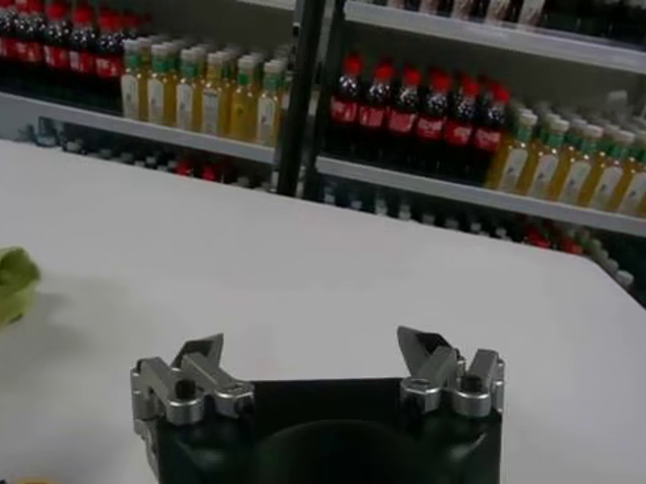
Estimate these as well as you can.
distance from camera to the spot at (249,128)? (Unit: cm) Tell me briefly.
The depth is 110.8 cm.

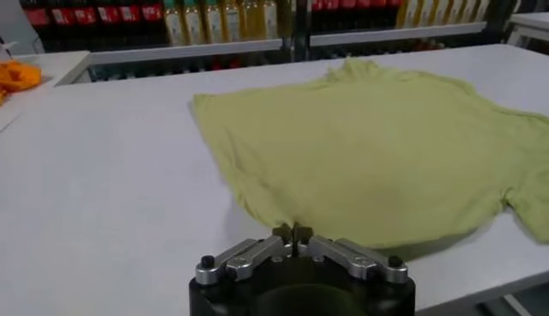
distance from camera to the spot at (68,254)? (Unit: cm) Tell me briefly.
The depth is 26.6 cm.

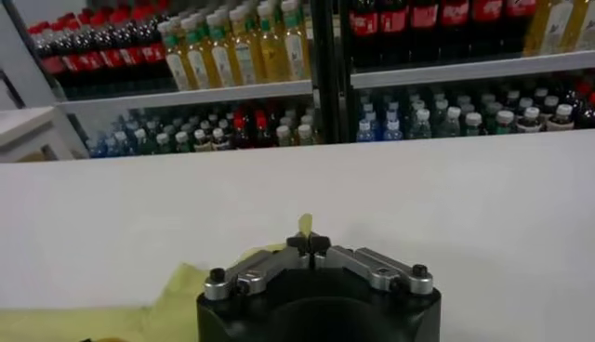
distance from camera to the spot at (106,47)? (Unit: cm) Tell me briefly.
The depth is 90.2 cm.

